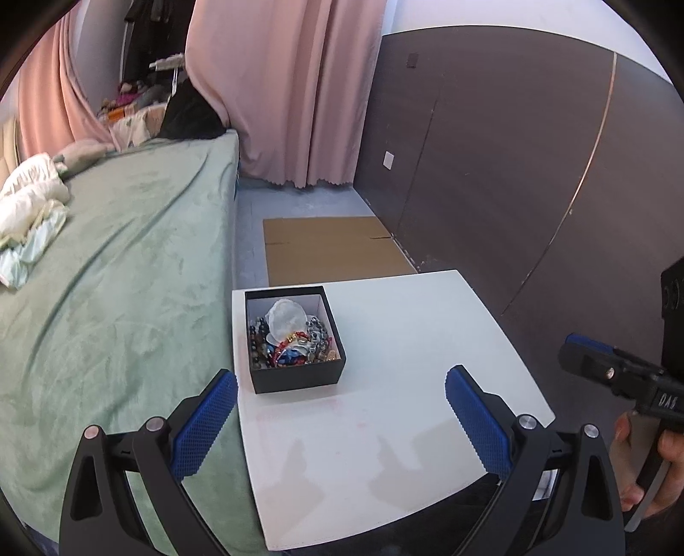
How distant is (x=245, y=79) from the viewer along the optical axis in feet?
3.407

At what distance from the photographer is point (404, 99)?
108.0 centimetres

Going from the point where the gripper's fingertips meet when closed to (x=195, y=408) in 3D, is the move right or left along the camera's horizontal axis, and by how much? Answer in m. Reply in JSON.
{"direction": "left", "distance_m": 0.051}

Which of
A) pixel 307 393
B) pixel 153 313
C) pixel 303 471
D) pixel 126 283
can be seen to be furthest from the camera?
pixel 126 283

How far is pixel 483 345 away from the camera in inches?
15.56

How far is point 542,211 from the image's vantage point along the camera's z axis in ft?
1.894

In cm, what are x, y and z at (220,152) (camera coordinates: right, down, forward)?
(-50.6, -58.5, 90.4)

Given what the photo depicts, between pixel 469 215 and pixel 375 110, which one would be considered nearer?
pixel 469 215

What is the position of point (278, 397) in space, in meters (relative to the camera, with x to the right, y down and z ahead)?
(-0.075, 0.124, 0.291)

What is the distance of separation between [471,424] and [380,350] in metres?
0.287

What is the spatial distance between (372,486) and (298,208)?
1.515m

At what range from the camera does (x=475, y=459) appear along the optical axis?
0.840 feet

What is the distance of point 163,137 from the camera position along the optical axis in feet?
3.298

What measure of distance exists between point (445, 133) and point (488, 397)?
44.92 inches

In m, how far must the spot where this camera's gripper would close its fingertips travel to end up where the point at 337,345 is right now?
0.166

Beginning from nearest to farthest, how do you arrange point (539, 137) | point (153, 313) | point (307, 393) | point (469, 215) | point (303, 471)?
point (303, 471) → point (307, 393) → point (153, 313) → point (539, 137) → point (469, 215)

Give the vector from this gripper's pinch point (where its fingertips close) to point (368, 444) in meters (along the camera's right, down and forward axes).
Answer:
(0.031, 0.139, 0.135)

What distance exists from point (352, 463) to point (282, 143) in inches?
64.68

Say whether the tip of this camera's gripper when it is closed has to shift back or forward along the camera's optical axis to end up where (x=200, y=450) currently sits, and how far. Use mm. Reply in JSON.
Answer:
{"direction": "back", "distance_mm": 62}

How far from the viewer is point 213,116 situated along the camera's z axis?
1044mm

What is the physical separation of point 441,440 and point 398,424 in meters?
0.063

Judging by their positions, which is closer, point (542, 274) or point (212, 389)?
point (212, 389)

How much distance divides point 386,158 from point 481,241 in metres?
0.820

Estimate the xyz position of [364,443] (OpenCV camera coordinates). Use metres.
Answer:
(0.027, 0.173, 0.266)

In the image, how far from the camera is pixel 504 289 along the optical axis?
765mm

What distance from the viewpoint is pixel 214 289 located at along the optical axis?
1.325ft

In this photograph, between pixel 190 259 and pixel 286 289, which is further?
pixel 190 259
